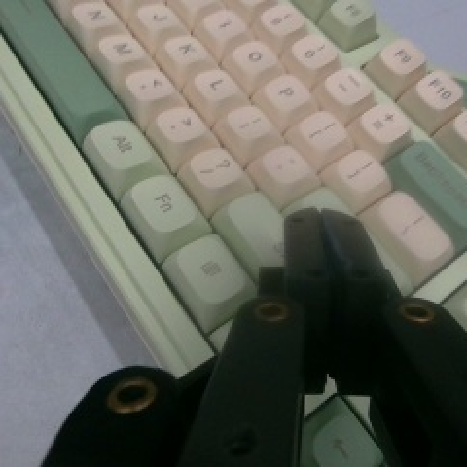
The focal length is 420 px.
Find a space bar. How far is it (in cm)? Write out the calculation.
Pixel: (80, 100)
Endpoints: (31, 75), (75, 45)
Apparent span = √((75 - 31)² + (75 - 45)²) = 53 px
Physical span ≈ 1.7 cm
Depth = focal length × physical span / apparent span = 420 × 1.7 / 53 = 13.5 cm
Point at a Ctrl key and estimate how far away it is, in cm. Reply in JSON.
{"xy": [339, 442], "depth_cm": 9.5}
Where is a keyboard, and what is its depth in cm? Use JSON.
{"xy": [209, 113], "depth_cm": 13.7}
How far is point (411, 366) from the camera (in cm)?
6.0
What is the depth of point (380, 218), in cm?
12.6
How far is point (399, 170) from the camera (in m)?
0.134
